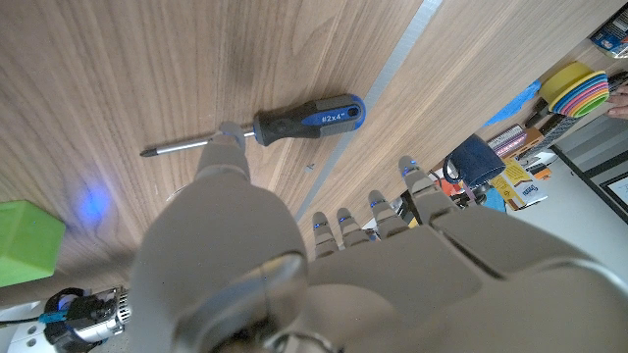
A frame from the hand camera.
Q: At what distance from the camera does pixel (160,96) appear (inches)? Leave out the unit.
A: 6.6
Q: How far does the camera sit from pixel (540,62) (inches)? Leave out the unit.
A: 11.1
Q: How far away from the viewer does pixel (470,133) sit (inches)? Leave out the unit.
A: 15.0
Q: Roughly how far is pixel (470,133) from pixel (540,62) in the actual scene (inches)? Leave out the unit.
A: 4.7
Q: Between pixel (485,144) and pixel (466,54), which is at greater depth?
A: pixel (485,144)
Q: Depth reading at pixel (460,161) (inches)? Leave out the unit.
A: 19.6
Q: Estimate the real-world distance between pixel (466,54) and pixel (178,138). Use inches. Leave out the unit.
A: 12.0
